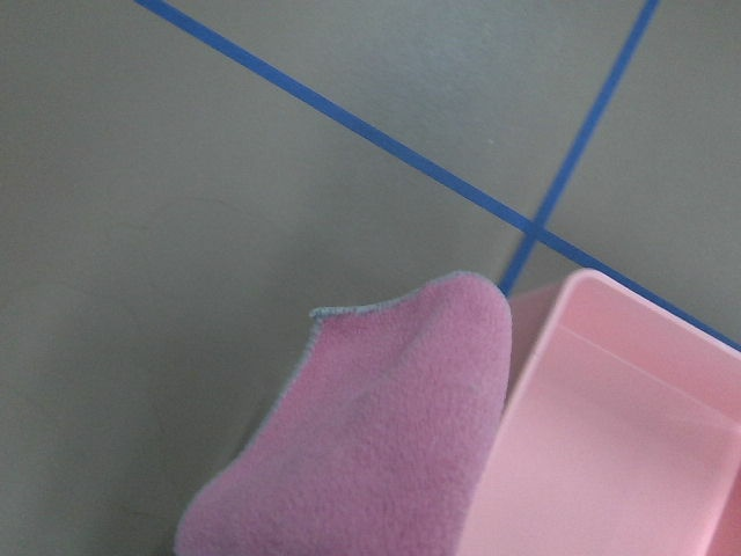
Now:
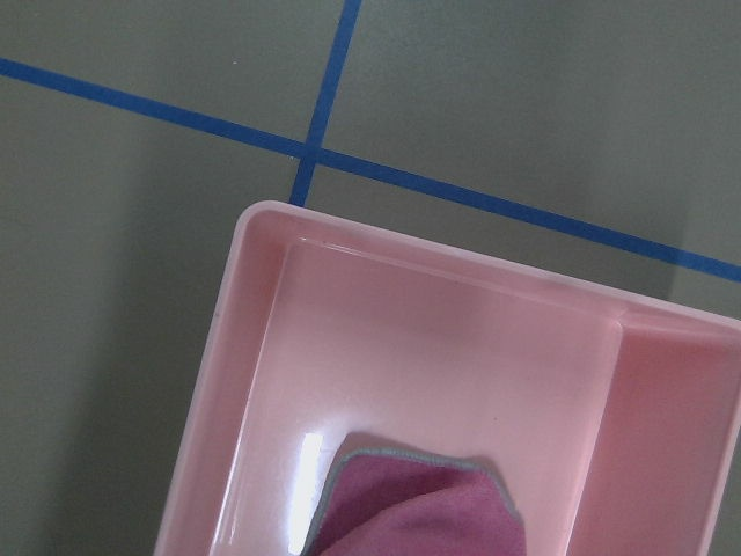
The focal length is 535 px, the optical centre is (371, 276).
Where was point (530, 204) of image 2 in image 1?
[702, 317]
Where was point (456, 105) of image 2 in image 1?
[659, 223]
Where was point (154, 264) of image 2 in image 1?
[392, 294]
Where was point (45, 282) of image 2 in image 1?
[292, 286]
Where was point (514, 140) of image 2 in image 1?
[697, 262]
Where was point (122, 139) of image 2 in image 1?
[389, 179]
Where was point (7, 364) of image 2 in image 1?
[236, 354]
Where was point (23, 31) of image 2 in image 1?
[326, 66]
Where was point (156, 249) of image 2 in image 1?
[397, 281]
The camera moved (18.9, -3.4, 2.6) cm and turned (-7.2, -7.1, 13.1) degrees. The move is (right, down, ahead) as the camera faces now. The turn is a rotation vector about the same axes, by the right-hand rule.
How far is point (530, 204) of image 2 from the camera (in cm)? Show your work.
In image 1: (702, 317)
Lens distortion: small
Without the rotation = (702, 317) rotated by (7.2, 7.1, -13.1) degrees = (797, 159)
Disparity in x = 797 - 530 = 267 px
Pixels from centre = 797 - 371 = 426 px
Depth = (focal length · move right - pixels from centre · move ahead) / disparity = (535 · 18.9 - 426 · 2.6) / 267 = (10111.5 - 1107.6) / 267 = 9003.9 / 267 = 33.7 cm
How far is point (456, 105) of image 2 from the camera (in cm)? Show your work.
In image 1: (659, 223)
Lens distortion: small
Without the rotation = (659, 223) rotated by (7.2, 7.1, -13.1) degrees = (731, 67)
Disparity in x = 731 - 456 = 275 px
Pixels from centre = 731 - 371 = 360 px
Depth = (focal length · move right - pixels from centre · move ahead) / disparity = (535 · 18.9 - 360 · 2.6) / 275 = (10111.5 - 936) / 275 = 9175.5 / 275 = 33.4 cm
